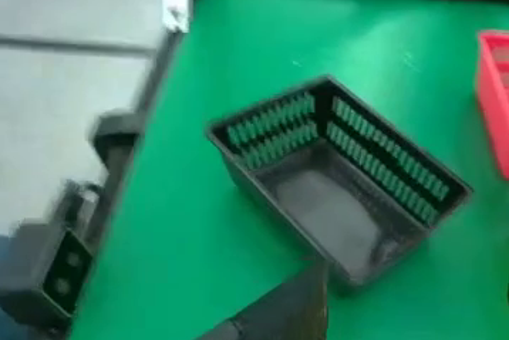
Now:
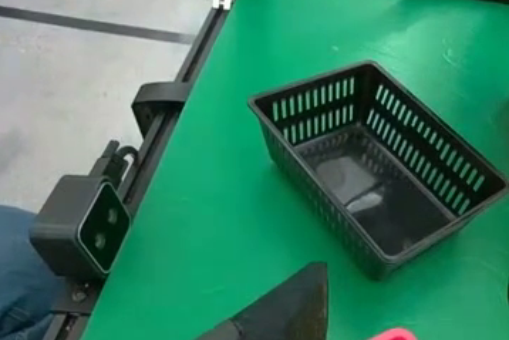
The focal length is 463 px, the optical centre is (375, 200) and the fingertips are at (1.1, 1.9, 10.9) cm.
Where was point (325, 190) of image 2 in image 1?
[286, 215]
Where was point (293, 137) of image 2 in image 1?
[254, 160]
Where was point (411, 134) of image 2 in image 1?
[374, 147]
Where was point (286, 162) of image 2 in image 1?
[248, 187]
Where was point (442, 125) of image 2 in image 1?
[403, 138]
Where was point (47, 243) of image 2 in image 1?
[5, 295]
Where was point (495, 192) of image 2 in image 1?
[459, 201]
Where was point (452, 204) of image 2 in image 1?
[420, 215]
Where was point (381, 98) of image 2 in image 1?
[342, 114]
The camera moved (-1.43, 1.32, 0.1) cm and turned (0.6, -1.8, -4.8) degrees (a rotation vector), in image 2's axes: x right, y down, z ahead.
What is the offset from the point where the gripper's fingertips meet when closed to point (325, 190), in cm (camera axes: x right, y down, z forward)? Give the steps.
Match in image 1: (286, 215)
Lens distortion: small
With the camera's turn undone = (286, 215) rotated by (-0.6, 1.8, 4.8) degrees = (300, 213)
Parallax in x = 300 - 325 = -25 px
Pixels from centre = 300 - 375 = -75 px
Depth = (focal length · move right - pixels from centre · move ahead) / parallax = (463 · (-1.43) - (-75) · 0.1) / (-25) = (-662.09 - (-7.5)) / (-25) = -654.59 / (-25) = 26.2 cm
Right of the camera = (x - centre x) · depth / focal length = (325 - 375) · 26.2 / 463 = -2.8 cm
Down from the camera = (y - centre y) · depth / focal length = (190 - 200) · 26.2 / 463 = -0.6 cm
From the fingertips = (right, down, depth) - fingertips = (-2.8, -0.6, 26.2) - (1.1, 1.9, 10.9) = (-3.9, -2.5, 15.3) cm
Would closing now pinch that exact spot? no
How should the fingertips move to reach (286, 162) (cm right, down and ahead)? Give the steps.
Match in image 1: (248, 187)
Lens distortion: small
With the camera's turn undone = (248, 187) rotated by (-0.6, 1.8, 4.8) degrees = (265, 182)
Parallax in x = 265 - 286 = -21 px
Pixels from centre = 265 - 375 = -110 px
Depth = (focal length · move right - pixels from centre · move ahead) / parallax = (463 · (-1.43) - (-110) · 0.1) / (-21) = (-662.09 - (-11)) / (-21) = -651.09 / (-21) = 31.0 cm
Right of the camera = (x - centre x) · depth / focal length = (286 - 375) · 31.0 / 463 = -6.0 cm
Down from the camera = (y - centre y) · depth / focal length = (162 - 200) · 31.0 / 463 = -2.5 cm
From the fingertips = (right, down, depth) - fingertips = (-6.0, -2.5, 31.0) - (1.1, 1.9, 10.9) = (-7.1, -4.4, 20.1) cm
Would closing now pinch that exact spot? no
